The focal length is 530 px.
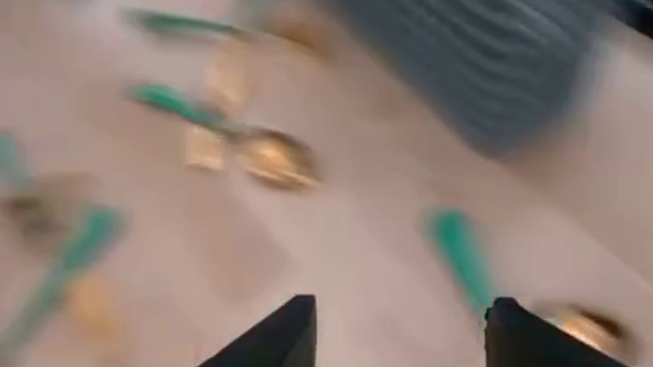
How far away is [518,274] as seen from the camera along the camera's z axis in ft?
0.916

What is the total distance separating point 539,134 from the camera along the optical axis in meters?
0.329

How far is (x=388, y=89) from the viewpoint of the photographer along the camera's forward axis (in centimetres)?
37.5

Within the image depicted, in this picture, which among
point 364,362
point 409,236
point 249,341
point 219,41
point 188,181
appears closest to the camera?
point 249,341

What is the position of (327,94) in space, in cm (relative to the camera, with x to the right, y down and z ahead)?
(0.1, -6.3, 38.2)

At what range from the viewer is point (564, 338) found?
81 mm

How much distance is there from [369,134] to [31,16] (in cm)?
33.6

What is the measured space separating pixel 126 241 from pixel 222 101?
0.124m

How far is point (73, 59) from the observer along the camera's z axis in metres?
0.443

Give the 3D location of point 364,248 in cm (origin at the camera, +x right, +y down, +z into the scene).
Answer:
(2.2, 3.8, 30.4)

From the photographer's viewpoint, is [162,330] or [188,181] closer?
[162,330]

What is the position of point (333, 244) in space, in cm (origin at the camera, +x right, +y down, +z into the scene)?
(0.5, 3.7, 30.9)

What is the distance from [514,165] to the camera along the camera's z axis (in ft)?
1.058

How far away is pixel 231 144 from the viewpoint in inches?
14.43

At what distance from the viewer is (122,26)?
459mm

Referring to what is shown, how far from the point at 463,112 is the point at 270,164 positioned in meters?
0.125

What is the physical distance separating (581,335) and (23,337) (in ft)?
1.019

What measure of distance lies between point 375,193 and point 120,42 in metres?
0.264

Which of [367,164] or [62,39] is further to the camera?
[62,39]

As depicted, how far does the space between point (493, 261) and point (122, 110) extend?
0.947 feet

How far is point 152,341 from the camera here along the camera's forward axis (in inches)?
11.42

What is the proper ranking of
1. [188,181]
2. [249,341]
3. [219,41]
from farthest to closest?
[219,41] → [188,181] → [249,341]

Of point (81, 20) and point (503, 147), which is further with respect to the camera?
point (81, 20)
